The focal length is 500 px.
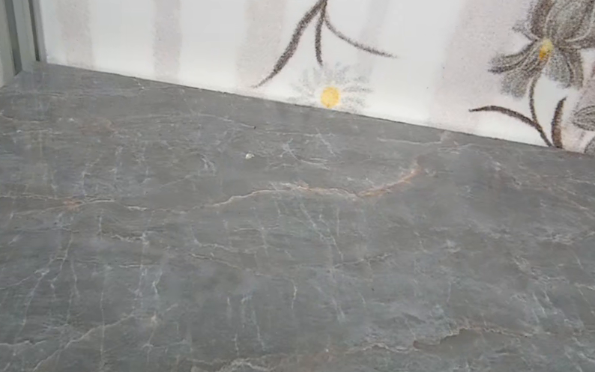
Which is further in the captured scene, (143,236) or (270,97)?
(270,97)

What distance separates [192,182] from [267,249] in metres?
0.079

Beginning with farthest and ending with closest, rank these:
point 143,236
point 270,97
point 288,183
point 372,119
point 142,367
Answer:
point 270,97 > point 372,119 > point 288,183 > point 143,236 > point 142,367

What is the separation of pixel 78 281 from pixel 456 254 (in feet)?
0.762

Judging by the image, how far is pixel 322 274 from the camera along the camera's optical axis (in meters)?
0.309

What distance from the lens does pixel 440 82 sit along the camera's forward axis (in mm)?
493

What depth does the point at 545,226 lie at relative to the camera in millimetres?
380

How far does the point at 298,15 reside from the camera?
465 mm

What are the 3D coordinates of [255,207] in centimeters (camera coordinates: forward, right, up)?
(34.5, -3.0, -1.3)

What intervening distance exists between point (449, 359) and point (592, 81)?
13.14 inches

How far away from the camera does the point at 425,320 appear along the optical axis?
0.966 feet

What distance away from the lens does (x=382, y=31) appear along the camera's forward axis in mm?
470

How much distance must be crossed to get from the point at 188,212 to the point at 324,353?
12.2 cm

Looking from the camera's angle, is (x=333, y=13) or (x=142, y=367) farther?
(x=333, y=13)

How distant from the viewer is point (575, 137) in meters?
0.514

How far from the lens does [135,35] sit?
0.480 metres

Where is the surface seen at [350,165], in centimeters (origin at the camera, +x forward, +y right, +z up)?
(40.1, 4.0, 1.6)

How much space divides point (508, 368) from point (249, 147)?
0.725ft

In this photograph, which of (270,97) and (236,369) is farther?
(270,97)

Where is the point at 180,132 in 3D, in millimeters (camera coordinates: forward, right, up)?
(400, -96, 41)

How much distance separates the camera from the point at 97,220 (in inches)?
12.21

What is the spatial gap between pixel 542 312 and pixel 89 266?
0.262 m

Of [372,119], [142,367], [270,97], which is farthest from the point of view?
[270,97]
